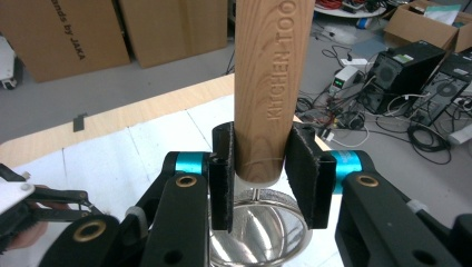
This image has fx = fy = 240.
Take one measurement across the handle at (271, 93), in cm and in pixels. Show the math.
Physical size ≈ 2.3 cm
Endpoints: (235, 92), (298, 94)
Size in the image = √((298 − 235)² + (94 − 92)²) = 63 px
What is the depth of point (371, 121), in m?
1.553
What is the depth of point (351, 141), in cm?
142.7
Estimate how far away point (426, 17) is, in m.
2.041
